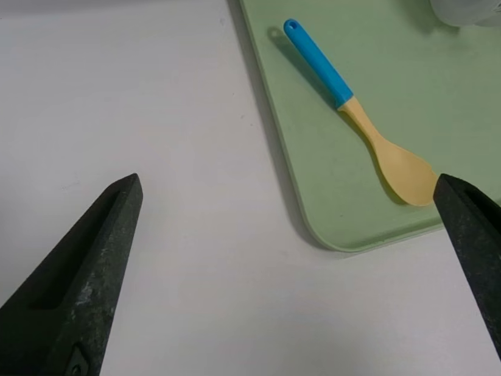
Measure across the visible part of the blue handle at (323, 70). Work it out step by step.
Actual size: about 7.8 cm
Endpoints: (289, 19), (345, 102)
Size in pixels = sqrt((345 - 289)^2 + (102 - 19)^2) = 100 px
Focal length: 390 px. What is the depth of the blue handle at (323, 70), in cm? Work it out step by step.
Distance from the camera = focal length * actual size / size in pixels = 390 * 7.8 / 100 = 30.4 cm
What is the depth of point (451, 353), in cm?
30.1
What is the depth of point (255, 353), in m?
0.267
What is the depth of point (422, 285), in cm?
30.7
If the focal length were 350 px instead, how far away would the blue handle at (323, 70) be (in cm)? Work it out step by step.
Distance from the camera = focal length * actual size / size in pixels = 350 * 7.8 / 100 = 27.3 cm
